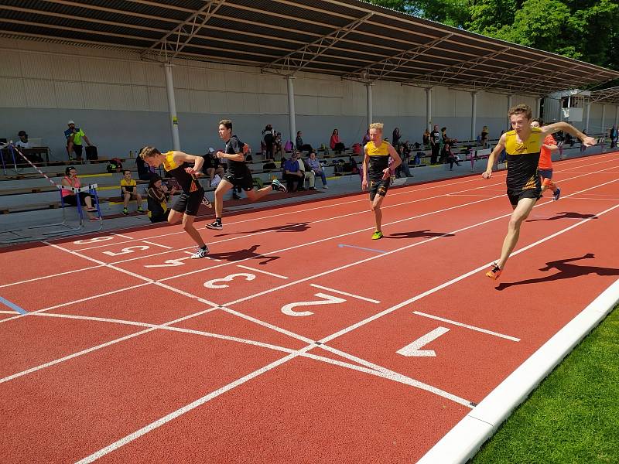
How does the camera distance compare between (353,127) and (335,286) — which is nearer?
(335,286)

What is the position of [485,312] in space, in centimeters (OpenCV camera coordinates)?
(199, 90, 500)

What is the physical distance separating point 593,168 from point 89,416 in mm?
25298

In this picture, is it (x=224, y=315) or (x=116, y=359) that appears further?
(x=224, y=315)

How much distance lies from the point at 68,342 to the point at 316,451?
3128 mm

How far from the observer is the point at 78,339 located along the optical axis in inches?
185

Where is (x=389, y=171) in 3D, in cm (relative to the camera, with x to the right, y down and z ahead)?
(152, -115, 838)

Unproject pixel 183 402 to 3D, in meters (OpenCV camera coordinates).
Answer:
(-0.98, 1.33, 3.46)

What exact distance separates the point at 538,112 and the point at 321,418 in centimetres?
5058

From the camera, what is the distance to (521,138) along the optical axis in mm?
5707

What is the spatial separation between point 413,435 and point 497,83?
1491 inches

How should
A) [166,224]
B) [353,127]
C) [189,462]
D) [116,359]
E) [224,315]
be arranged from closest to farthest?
[189,462]
[116,359]
[224,315]
[166,224]
[353,127]

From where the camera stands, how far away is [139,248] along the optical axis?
8891mm

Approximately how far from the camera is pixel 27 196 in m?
13.7

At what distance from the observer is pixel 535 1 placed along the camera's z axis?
39.2 m

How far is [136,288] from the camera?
6316 millimetres

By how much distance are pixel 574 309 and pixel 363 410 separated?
10.2ft

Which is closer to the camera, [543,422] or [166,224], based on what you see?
[543,422]

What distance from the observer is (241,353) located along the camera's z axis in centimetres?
425

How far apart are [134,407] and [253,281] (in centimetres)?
316

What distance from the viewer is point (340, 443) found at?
2.92m

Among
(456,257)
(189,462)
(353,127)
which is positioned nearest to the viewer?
(189,462)

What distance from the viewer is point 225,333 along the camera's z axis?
4.69 m
